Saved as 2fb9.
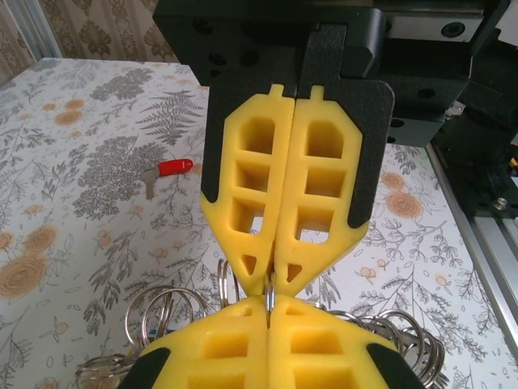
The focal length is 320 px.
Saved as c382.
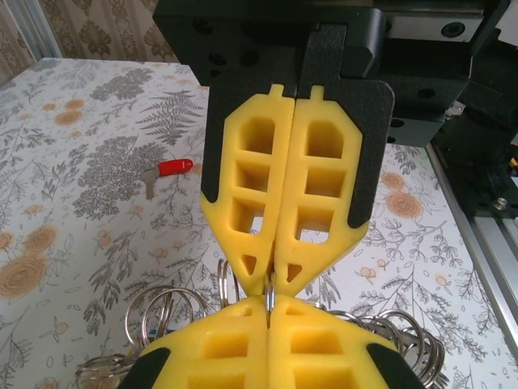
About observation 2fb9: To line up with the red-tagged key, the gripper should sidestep left.
